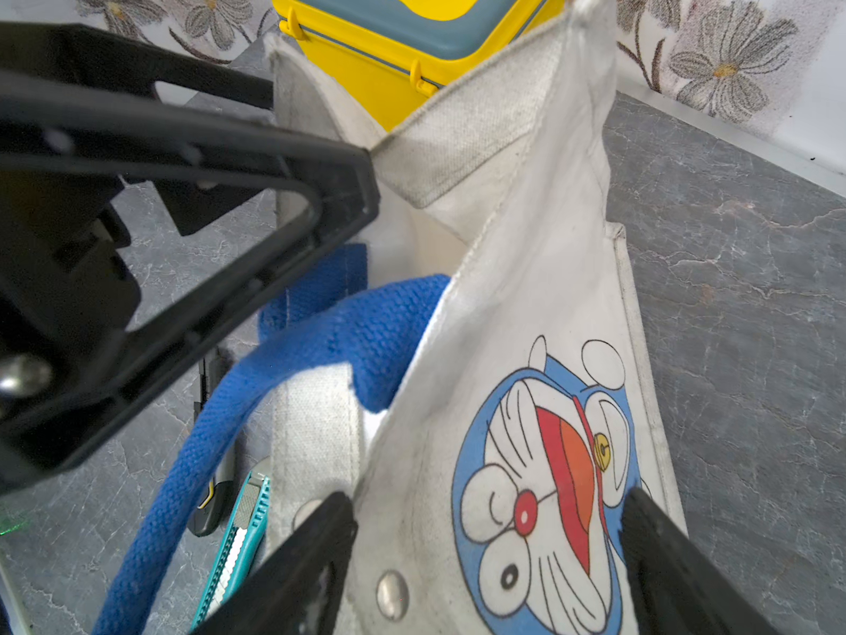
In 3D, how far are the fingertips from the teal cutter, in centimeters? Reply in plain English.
Around 29.6 cm to the teal cutter.

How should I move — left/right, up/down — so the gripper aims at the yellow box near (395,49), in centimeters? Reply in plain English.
Slide 6.1 cm to the left and 12.8 cm up.

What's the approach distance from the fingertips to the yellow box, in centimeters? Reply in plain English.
Estimated 23.6 cm.

